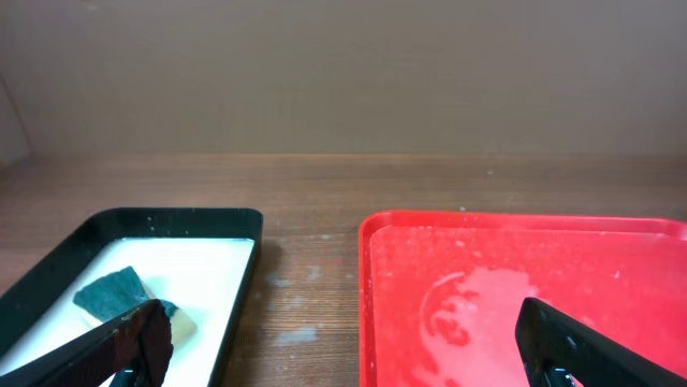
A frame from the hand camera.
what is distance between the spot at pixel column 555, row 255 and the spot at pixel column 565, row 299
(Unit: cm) 6.7 cm.
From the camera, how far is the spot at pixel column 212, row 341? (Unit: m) 0.276 m.
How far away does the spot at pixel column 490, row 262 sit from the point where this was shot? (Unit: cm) 36.3 cm.
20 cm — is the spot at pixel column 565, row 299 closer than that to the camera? No.
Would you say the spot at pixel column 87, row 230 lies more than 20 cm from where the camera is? Yes.
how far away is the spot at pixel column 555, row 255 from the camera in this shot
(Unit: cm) 37.4 cm.
